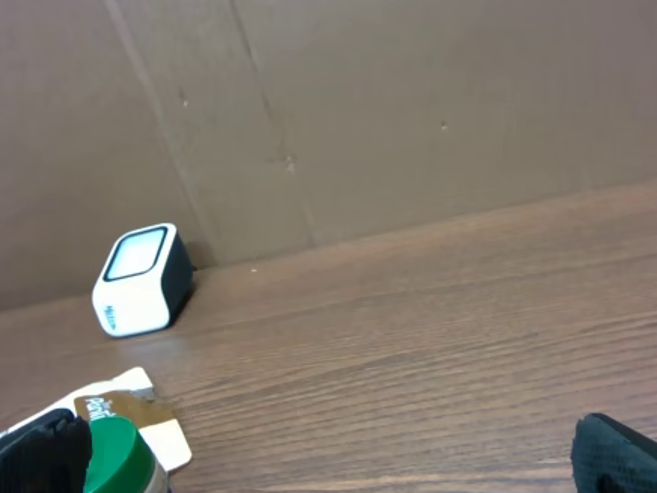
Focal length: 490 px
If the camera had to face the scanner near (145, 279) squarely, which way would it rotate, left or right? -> Left
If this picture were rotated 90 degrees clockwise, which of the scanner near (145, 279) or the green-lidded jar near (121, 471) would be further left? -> The green-lidded jar
